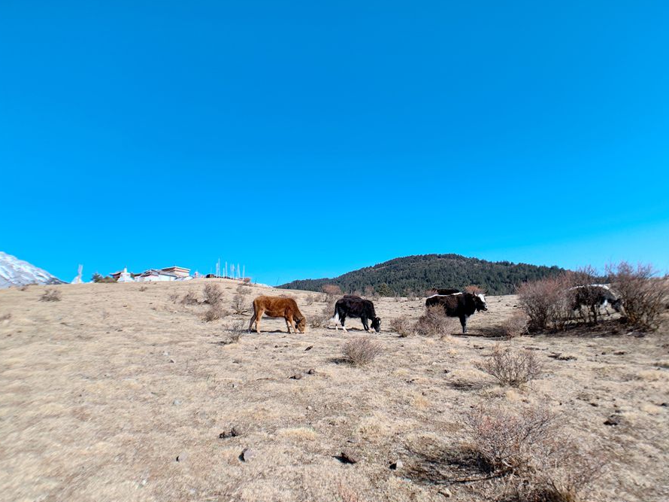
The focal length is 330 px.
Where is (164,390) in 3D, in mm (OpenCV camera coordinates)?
(-3013, 2477, 5717)

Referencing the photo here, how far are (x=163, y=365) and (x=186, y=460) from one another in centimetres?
429

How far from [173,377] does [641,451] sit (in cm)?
720

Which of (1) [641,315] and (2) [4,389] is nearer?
(2) [4,389]

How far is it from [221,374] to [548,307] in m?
12.0

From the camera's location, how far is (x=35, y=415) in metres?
4.44

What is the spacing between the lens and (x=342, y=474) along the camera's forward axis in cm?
337

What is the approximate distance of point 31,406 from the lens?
15.4 feet

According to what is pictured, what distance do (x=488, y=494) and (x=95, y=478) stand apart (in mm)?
3790

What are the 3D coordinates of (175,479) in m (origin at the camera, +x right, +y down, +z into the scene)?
(-1.59, 2.29, 3.23)

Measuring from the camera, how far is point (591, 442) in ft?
13.1

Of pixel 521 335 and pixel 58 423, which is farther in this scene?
pixel 521 335

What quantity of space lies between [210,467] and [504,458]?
3041 millimetres

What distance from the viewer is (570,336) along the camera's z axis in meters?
11.3

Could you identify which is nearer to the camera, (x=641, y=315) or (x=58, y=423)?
(x=58, y=423)

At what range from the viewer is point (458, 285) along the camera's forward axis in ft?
234

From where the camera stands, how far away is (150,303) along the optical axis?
17.4 m

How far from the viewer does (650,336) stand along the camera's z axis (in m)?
9.77

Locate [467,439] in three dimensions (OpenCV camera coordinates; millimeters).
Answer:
(1642, 2351, 4085)

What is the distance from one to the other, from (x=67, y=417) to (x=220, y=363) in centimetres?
333

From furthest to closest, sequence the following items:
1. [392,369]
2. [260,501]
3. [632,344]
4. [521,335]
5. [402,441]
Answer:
[521,335]
[632,344]
[392,369]
[402,441]
[260,501]

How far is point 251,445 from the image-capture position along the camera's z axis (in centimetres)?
390

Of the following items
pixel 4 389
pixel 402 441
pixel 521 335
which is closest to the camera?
pixel 402 441
